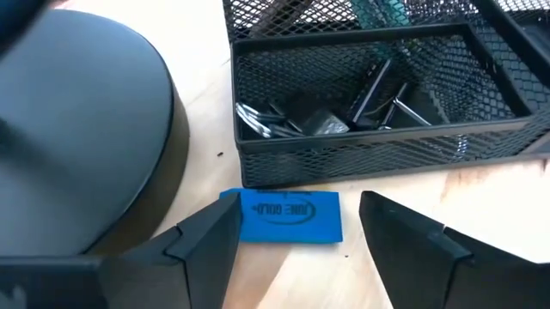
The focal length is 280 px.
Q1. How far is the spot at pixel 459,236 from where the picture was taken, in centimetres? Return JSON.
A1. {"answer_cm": 6.8}

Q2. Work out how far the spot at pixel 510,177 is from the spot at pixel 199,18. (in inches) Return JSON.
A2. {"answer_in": 7.2}

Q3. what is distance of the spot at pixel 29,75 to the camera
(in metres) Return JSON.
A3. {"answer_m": 0.109}

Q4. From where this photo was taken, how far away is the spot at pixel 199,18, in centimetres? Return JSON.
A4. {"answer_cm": 16.9}

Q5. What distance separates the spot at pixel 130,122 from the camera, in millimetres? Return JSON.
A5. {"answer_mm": 100}

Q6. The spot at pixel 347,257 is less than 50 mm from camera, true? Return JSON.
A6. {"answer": false}

